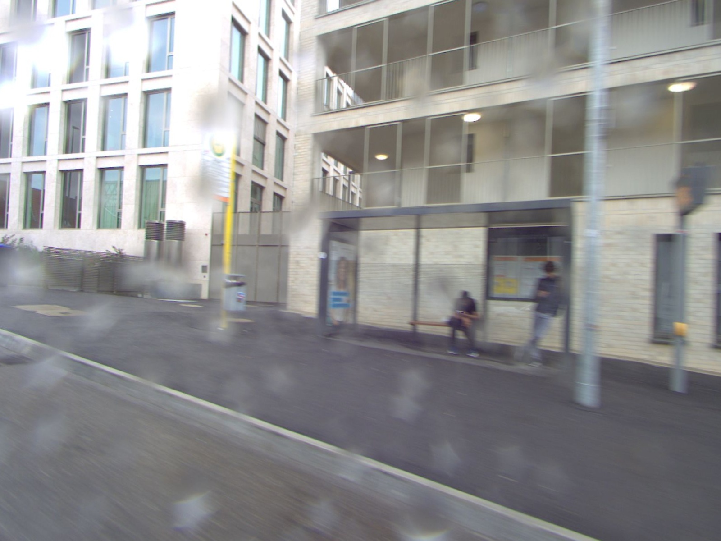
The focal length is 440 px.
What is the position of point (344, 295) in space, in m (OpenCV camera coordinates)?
(-0.35, 0.52, 9.72)

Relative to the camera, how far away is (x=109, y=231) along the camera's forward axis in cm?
2265

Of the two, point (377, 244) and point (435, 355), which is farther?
point (377, 244)

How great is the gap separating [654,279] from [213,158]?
9240 mm

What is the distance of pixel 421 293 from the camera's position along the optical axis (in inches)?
460

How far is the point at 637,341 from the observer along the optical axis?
9.61m

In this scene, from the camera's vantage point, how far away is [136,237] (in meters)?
22.1

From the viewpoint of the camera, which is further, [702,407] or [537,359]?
[537,359]

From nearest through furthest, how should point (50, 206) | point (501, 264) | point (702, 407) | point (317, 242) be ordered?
point (702, 407), point (501, 264), point (317, 242), point (50, 206)

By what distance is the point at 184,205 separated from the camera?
70.4ft

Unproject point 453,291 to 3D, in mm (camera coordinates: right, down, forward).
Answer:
(2326, 508, 11329)

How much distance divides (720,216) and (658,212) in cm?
99

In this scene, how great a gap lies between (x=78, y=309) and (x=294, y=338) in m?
4.76

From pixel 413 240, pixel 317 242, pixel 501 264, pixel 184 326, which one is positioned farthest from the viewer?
pixel 317 242

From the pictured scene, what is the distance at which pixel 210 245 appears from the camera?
68.9 ft

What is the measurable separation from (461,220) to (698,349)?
17.8 feet

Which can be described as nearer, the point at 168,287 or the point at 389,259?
the point at 389,259

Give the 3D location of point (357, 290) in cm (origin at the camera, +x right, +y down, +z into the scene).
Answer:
(-9, 44, 1030)

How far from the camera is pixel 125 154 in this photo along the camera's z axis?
22600 millimetres

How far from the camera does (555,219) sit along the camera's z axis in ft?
26.3

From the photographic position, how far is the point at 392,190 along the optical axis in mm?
12181

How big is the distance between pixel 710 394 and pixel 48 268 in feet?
51.9

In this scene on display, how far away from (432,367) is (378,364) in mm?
875
